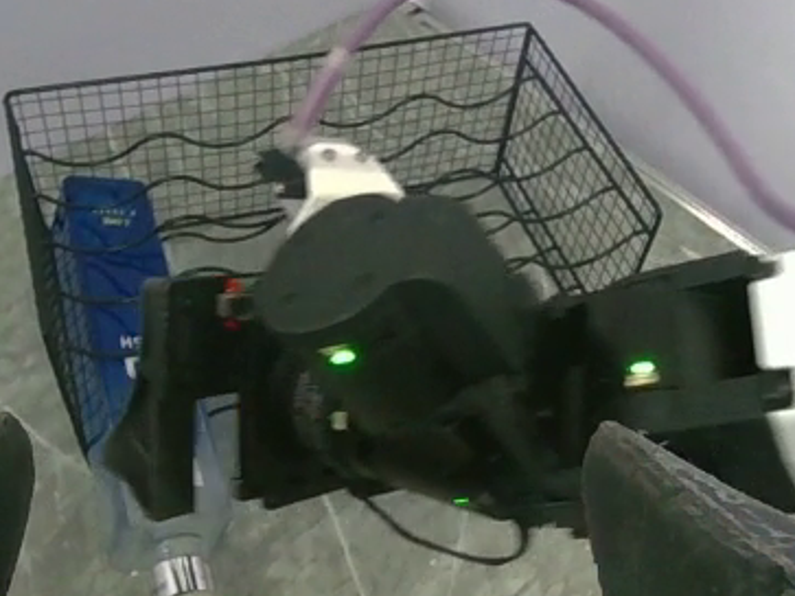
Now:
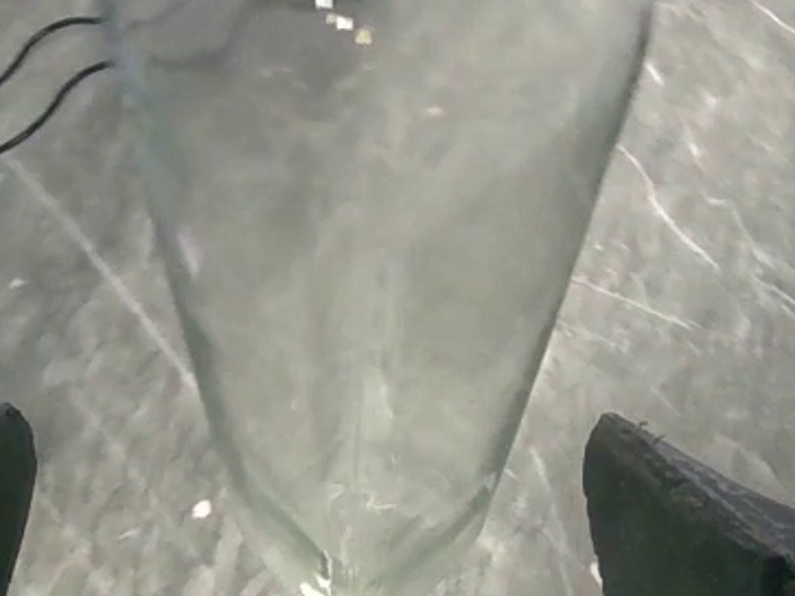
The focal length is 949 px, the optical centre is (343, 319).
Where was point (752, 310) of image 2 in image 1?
out of view
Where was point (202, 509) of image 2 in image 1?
out of view
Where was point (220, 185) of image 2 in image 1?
hidden
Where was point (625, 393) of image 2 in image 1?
out of view
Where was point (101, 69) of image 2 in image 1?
hidden
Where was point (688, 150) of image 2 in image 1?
hidden
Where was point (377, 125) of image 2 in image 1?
hidden
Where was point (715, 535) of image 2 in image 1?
on the gripper
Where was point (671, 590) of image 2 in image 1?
on the gripper
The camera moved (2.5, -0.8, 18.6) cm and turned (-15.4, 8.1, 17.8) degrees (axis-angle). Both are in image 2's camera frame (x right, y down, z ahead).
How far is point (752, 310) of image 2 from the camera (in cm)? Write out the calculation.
Match in image 1: out of view, so can't triangulate
Estimated depth ≈ 41.9 cm
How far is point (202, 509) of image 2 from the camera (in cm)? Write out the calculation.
Match in image 1: out of view, so can't triangulate
Estimated depth ≈ 37.7 cm
